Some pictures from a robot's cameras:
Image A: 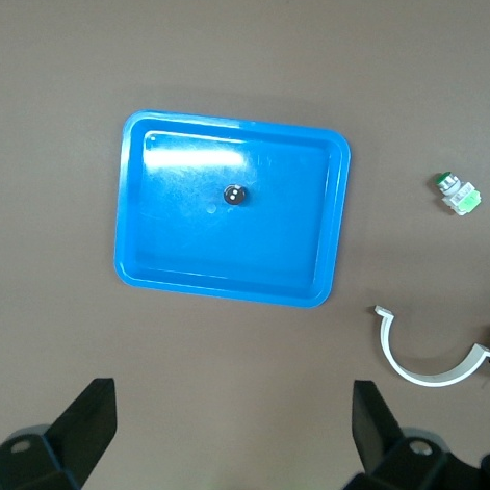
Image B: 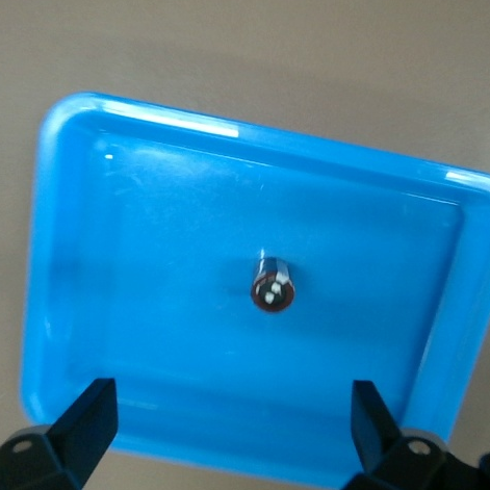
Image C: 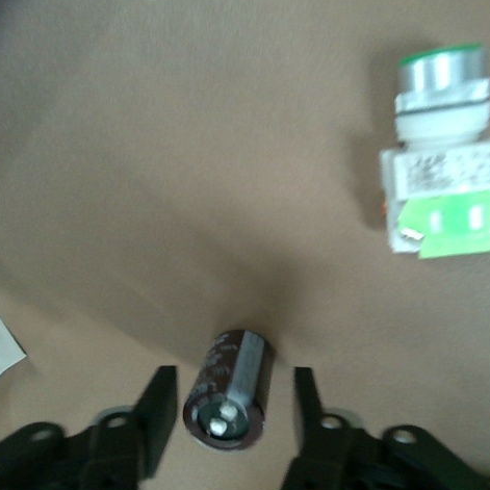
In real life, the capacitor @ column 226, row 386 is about 0.047 m long.
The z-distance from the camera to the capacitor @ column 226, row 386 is 0.140 m.
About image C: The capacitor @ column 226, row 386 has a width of 0.027 m.
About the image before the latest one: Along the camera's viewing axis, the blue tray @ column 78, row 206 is 0.296 m out.
